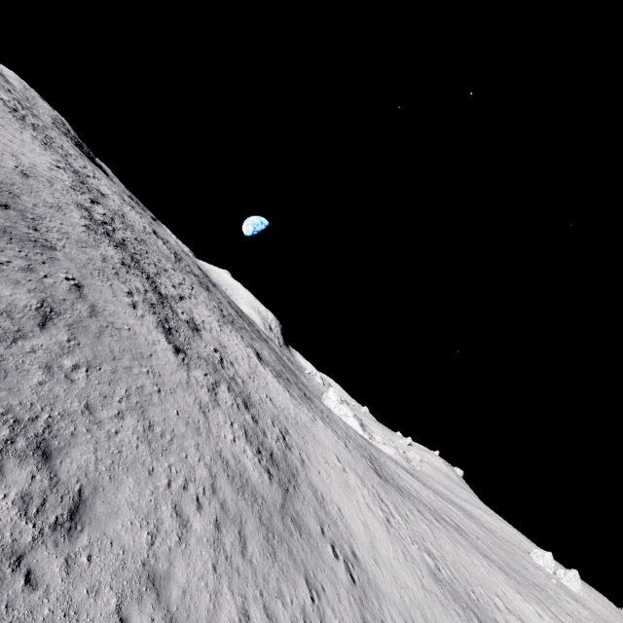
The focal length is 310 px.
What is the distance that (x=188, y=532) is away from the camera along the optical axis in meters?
9.30

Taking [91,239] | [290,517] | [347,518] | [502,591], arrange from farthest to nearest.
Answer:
[502,591] → [91,239] → [347,518] → [290,517]

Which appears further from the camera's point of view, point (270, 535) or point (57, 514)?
point (270, 535)

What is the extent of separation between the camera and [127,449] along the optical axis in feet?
32.2

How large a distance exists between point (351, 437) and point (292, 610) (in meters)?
34.4

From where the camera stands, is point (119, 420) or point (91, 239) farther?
point (91, 239)

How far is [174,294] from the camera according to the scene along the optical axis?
29.3 meters

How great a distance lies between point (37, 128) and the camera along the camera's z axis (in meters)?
40.9

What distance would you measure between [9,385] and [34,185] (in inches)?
762

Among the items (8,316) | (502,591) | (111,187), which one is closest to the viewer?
(8,316)

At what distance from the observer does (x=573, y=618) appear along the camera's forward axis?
33.1 m

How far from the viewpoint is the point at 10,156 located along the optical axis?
2127 centimetres

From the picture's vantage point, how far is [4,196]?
52.1 ft

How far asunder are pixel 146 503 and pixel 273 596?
518 cm

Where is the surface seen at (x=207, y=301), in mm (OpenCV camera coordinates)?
(-14384, -1418, 43219)

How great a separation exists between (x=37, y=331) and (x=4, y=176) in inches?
542

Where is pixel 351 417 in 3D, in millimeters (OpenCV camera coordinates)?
(9127, 23862, 70375)

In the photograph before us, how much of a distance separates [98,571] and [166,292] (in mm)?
23502

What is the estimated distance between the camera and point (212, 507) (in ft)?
35.8

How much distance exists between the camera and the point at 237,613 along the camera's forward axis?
8.56 meters

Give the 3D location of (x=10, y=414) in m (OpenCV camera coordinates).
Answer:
(-7.42, 2.53, 7.67)

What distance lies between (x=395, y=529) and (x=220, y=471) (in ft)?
58.0

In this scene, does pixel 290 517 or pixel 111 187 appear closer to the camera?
pixel 290 517
